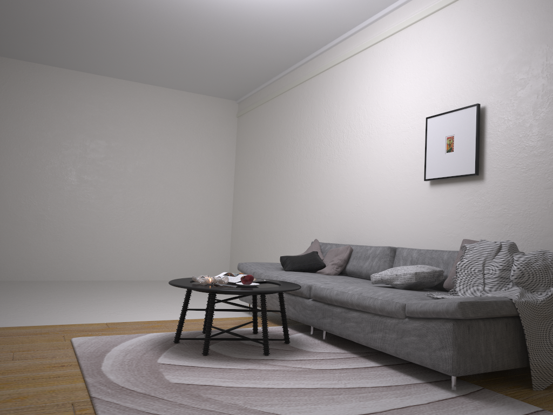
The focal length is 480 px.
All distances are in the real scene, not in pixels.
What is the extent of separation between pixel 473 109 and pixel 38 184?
618 centimetres

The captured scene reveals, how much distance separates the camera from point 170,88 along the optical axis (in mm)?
8077

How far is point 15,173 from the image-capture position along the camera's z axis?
22.8ft

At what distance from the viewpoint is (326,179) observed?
583 centimetres

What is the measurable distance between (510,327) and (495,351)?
169 millimetres

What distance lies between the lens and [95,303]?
5.14 metres

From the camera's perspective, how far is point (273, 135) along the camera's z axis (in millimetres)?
7258

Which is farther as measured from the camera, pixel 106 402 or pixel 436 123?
pixel 436 123

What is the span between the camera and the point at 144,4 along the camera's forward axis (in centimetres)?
512

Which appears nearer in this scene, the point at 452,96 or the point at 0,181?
the point at 452,96

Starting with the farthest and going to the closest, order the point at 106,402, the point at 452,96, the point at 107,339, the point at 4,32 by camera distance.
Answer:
the point at 4,32, the point at 452,96, the point at 107,339, the point at 106,402

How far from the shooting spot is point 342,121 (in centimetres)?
563

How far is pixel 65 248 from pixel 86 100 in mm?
2304

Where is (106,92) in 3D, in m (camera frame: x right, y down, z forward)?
(-3.00, -1.83, 7.58)

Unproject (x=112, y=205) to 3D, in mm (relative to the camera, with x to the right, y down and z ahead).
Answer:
(-2895, -47, 7567)

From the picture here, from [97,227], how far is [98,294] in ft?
6.29

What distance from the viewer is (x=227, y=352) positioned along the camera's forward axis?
317 centimetres

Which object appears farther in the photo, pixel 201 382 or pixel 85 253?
pixel 85 253

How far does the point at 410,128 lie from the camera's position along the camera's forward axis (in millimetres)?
4579

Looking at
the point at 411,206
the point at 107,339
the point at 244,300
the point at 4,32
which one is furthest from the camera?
the point at 4,32

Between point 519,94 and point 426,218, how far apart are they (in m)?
1.29

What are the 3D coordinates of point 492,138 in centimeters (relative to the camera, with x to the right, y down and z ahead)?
(154, -54, 374)

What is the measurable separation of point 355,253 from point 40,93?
5479mm
